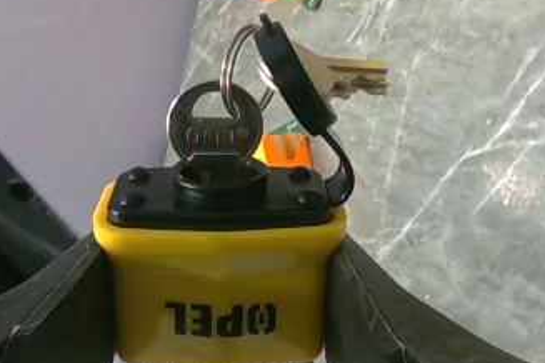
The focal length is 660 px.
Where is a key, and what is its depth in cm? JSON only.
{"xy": [217, 145], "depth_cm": 13.1}
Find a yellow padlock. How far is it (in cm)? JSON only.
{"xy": [205, 298], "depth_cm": 12.3}
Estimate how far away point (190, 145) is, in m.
0.132
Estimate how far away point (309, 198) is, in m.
0.128
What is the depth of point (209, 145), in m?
0.131
